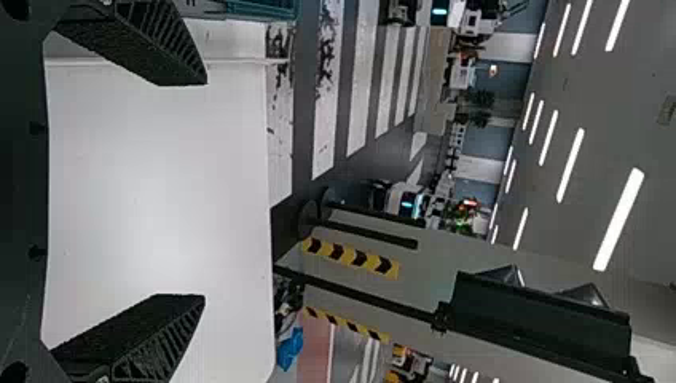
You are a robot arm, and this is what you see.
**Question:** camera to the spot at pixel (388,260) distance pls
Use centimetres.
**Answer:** approximately 255.9 cm

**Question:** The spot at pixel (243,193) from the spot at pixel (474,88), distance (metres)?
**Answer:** approximately 15.136 m

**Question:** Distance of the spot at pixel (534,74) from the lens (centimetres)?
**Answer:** approximately 1177.9 cm

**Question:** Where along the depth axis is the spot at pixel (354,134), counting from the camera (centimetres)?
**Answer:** approximately 345.1 cm

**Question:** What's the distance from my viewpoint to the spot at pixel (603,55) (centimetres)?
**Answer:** approximately 521.9 cm

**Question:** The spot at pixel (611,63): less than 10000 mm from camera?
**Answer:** yep

